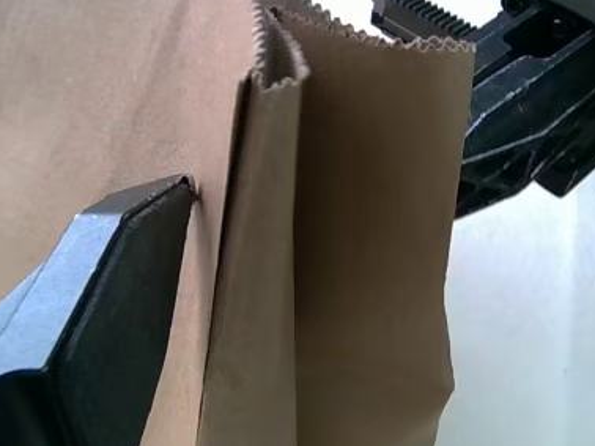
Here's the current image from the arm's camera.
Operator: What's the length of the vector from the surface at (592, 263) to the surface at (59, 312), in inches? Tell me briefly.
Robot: Somewhere around 12.1 in.
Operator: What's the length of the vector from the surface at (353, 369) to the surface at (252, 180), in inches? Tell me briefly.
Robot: Somewhere around 2.0 in.
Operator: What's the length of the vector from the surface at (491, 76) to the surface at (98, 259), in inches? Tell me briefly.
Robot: Somewhere around 3.2 in.
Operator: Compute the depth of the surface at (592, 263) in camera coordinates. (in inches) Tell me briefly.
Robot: Roughly 12.5 in from the viewpoint.
